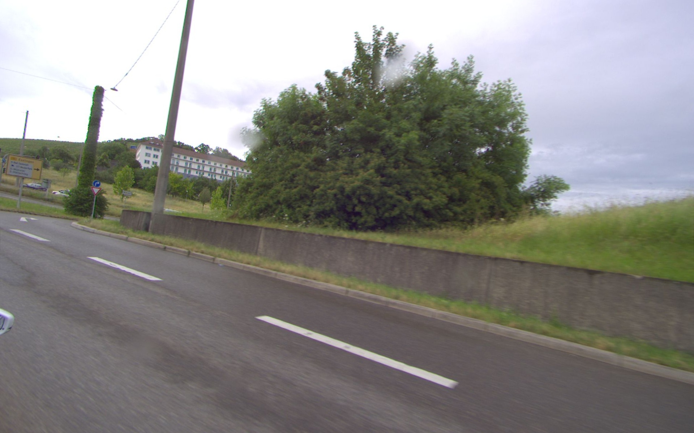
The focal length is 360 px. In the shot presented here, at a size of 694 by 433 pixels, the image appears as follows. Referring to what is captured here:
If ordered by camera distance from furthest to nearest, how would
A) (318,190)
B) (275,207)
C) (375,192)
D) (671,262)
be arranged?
(275,207) > (318,190) > (375,192) > (671,262)

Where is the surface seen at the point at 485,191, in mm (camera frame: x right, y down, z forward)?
(5619, -1373, 14670)

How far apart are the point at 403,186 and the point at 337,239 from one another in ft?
12.3

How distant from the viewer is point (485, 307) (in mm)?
8004

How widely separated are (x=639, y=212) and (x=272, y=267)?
35.6 ft

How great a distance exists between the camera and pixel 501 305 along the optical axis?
7.92m

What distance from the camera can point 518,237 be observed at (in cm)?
1080

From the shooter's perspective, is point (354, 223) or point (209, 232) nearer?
point (354, 223)

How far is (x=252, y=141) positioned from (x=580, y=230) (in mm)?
13669

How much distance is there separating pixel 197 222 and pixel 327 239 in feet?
20.9

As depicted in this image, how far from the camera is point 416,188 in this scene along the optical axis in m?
13.1

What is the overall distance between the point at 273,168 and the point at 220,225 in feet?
11.4

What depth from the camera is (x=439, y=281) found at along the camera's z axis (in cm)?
876

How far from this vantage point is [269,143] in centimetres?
1635

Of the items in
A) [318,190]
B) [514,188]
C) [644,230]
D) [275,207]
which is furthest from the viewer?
[514,188]

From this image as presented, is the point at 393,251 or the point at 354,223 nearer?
the point at 393,251

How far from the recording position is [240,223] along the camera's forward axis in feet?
44.5

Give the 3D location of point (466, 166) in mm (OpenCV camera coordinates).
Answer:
(4717, -2288, 14290)

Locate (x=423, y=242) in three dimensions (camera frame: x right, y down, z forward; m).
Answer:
(2.34, 0.48, 11.06)

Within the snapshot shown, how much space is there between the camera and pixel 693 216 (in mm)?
9016

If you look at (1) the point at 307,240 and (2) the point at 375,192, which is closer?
(1) the point at 307,240

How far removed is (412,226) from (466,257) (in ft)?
14.8

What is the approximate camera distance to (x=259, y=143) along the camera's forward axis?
1662cm
